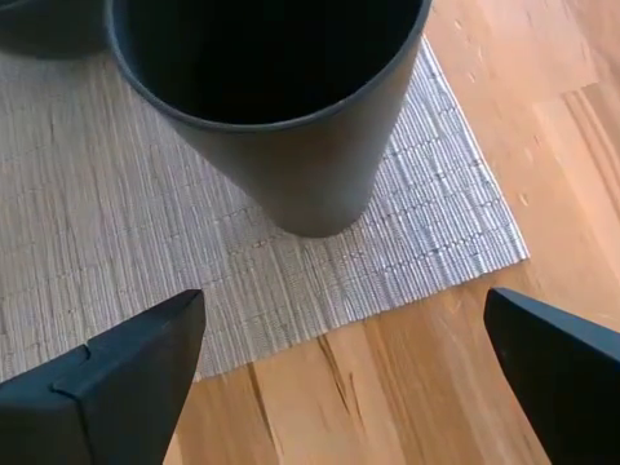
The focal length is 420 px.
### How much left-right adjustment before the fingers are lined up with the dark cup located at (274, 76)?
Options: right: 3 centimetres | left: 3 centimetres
left: 3 centimetres

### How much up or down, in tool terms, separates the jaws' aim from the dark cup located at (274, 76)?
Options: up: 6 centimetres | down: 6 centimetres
up: 6 centimetres

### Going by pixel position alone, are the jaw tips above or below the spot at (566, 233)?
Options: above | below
below

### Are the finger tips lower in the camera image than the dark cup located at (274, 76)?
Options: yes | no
yes

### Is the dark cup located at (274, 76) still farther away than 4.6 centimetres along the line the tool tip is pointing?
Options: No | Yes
Yes

